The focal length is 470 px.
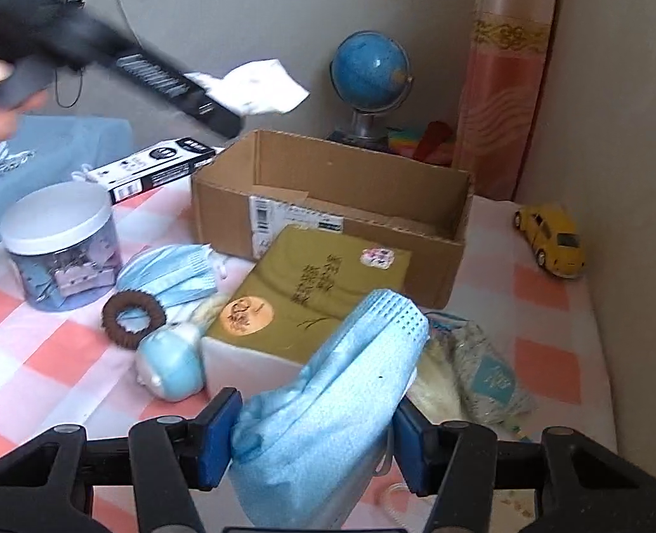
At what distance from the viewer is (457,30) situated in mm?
1138

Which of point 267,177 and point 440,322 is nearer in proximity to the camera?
point 440,322

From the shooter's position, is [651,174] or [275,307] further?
[651,174]

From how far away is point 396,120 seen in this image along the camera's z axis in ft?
4.345

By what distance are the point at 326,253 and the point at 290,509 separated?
220 millimetres

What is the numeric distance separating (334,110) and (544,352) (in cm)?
116.5

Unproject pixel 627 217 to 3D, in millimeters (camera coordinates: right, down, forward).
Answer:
(269, -48, 362)

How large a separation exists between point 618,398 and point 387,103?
39.39 inches

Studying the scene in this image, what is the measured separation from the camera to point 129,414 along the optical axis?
265 mm

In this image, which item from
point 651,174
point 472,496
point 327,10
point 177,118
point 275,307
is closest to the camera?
point 472,496

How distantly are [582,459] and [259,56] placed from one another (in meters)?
1.439

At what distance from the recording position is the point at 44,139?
851 mm

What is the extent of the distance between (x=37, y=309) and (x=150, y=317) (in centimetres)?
11.8

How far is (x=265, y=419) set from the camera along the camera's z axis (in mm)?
114

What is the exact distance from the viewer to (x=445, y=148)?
3.844 ft

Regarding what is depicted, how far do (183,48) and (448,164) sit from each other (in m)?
0.918

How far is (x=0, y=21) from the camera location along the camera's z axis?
12.4 cm

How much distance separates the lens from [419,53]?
1206 mm

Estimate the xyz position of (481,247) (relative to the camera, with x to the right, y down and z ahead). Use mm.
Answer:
(154, -20, 457)

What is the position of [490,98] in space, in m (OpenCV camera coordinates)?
(0.312, -0.327, 0.834)

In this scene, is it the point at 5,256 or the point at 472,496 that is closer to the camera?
the point at 472,496

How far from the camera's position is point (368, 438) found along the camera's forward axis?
117mm

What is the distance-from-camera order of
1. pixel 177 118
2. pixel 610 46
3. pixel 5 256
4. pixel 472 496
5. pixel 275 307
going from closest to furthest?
pixel 472 496 < pixel 275 307 < pixel 5 256 < pixel 610 46 < pixel 177 118
